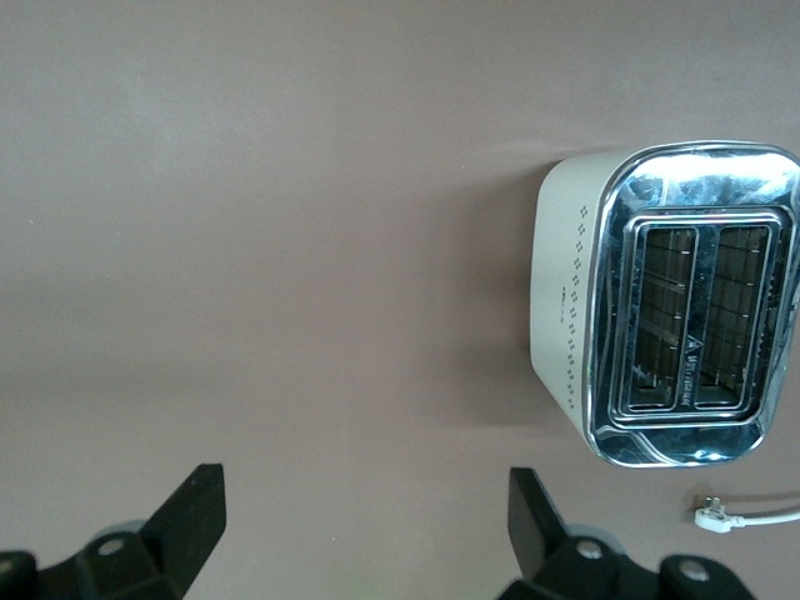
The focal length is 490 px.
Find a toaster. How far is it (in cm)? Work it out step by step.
Pixel: (665, 265)
Edge pixels: (665, 145), (665, 465)
Apparent size = 465 - 145 = 320 px
True size ≈ 24.0 cm
Distance = focal length · true size / apparent size = 490 · 24.0 / 320 = 36.8 cm
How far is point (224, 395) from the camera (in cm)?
54.8
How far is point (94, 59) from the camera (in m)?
0.463
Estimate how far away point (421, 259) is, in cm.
51.6
